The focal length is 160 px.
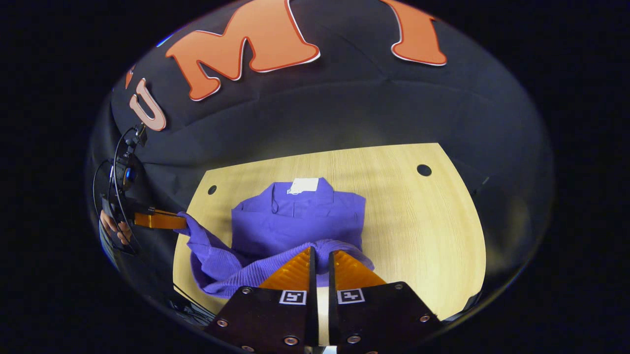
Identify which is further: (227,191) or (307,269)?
(227,191)

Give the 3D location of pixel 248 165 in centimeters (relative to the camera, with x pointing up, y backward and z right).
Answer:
(7.9, -63.7, -29.5)

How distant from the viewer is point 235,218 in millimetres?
439

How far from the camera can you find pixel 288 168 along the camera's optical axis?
57.0 centimetres

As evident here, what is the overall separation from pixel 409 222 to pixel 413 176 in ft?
0.59

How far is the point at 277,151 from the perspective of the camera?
1.844 feet

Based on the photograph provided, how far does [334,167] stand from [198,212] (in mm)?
593

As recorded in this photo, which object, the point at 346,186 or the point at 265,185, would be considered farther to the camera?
the point at 265,185

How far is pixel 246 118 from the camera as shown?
389 mm

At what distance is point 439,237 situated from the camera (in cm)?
28.9

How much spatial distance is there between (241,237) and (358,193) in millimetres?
372

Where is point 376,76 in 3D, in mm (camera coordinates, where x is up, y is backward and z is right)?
(268, -259, 136)

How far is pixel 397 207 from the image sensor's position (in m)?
0.38

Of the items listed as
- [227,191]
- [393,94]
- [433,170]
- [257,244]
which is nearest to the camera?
[393,94]

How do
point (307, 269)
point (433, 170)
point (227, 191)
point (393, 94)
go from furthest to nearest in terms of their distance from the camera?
1. point (227, 191)
2. point (433, 170)
3. point (393, 94)
4. point (307, 269)

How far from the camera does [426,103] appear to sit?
0.30 metres

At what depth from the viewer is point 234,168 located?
64.4 cm

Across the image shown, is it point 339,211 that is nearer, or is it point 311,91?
point 311,91

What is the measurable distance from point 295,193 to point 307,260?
14.50 inches

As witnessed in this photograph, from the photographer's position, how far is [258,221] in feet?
1.37

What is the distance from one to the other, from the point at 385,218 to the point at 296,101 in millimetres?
406

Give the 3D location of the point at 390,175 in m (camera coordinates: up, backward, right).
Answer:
(0.020, -0.461, 0.235)

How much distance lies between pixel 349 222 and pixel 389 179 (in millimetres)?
202
